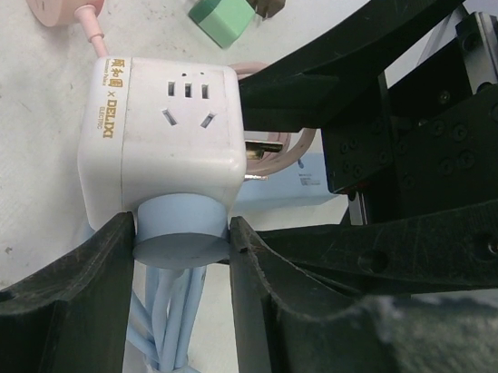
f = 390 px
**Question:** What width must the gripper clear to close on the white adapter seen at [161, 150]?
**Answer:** 5.6 centimetres

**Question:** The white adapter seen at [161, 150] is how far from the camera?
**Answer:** 13.1 centimetres

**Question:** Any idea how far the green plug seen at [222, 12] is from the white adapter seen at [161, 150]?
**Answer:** 24.0 centimetres

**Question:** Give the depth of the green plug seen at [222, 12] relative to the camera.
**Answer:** 32.9 centimetres

